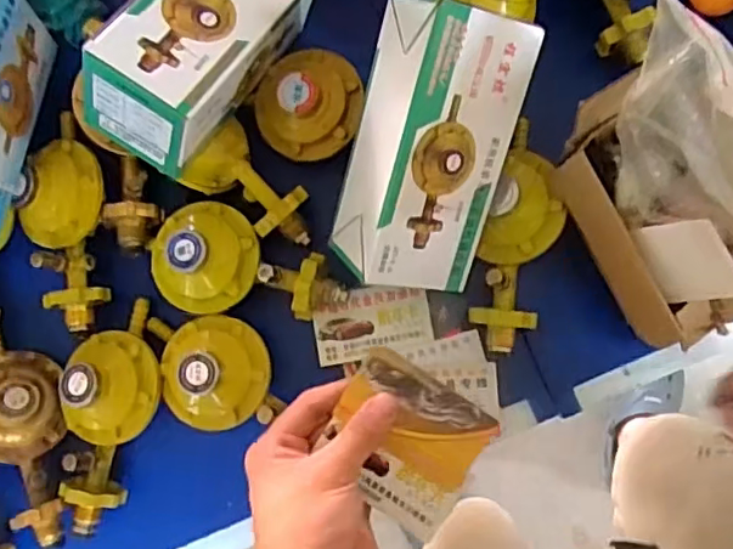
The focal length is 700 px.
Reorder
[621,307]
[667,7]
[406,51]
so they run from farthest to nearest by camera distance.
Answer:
[621,307] > [406,51] > [667,7]

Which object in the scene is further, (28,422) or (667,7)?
(28,422)

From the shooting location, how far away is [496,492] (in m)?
1.195

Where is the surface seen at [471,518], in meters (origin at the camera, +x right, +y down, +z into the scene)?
(0.117, 0.273, 0.784)

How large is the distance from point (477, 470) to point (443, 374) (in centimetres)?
74.0

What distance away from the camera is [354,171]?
488mm

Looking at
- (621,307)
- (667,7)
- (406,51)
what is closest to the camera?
(667,7)

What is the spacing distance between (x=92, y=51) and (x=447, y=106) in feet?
0.702

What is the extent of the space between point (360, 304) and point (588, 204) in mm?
183

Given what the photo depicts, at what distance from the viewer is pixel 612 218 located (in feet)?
1.464

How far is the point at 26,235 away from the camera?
539mm

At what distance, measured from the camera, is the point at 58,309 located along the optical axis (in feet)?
1.796

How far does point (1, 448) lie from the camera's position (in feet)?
1.709

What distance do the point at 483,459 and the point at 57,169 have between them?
35.48 inches

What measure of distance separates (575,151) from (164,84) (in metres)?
0.261

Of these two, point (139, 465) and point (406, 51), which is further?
point (139, 465)

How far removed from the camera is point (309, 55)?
1.723ft

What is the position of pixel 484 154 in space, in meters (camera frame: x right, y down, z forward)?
(0.076, -0.077, 0.451)

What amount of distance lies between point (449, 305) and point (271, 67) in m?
0.225

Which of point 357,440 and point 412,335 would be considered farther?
point 412,335

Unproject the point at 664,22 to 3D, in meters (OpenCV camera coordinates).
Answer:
(0.159, -0.135, 0.375)

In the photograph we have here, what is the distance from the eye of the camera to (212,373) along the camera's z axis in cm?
49.0

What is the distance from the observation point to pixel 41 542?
1.701 ft
